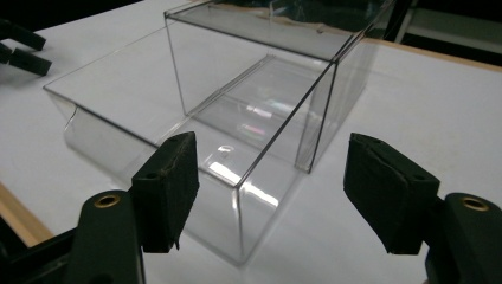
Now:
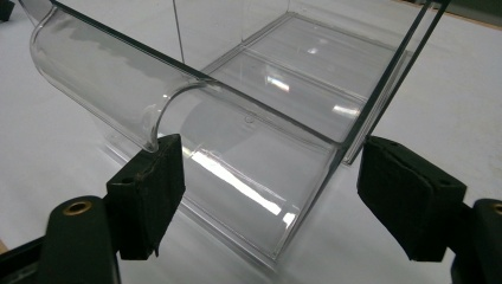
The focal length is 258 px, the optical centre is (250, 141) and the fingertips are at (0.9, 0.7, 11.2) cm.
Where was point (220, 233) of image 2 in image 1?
[201, 239]
